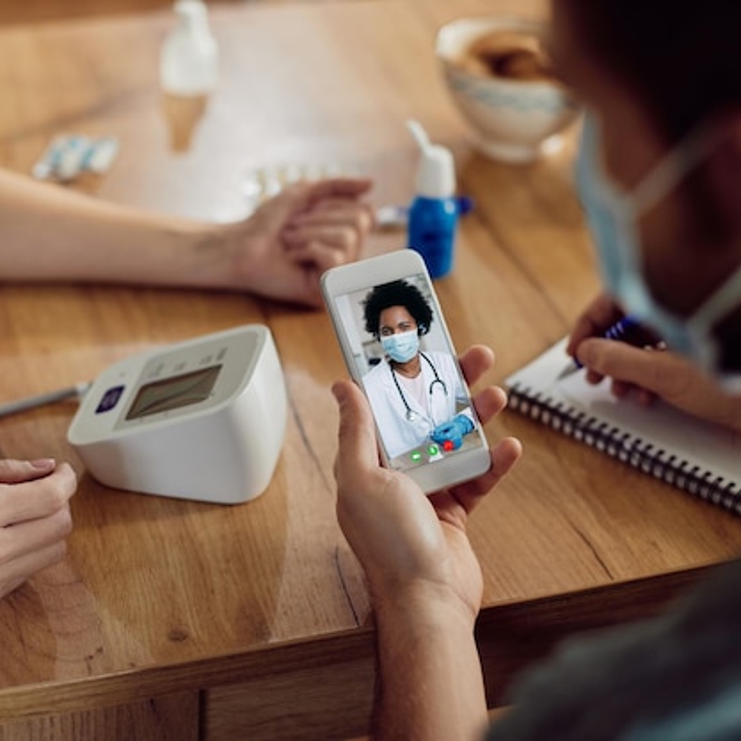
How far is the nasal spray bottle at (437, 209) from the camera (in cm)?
120.9
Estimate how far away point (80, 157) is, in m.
1.386
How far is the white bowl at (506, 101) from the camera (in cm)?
138.0
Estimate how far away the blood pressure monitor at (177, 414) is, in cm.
98.2
